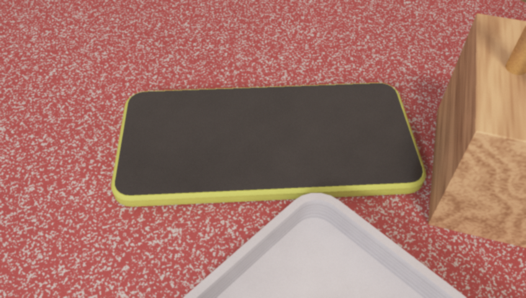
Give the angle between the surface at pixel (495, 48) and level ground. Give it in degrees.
~0°
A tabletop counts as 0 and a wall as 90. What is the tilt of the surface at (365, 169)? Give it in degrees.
~0°
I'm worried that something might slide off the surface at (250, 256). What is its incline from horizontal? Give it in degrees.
~90°
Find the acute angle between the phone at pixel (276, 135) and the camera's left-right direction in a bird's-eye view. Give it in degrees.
~3°
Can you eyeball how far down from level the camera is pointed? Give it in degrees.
~50°
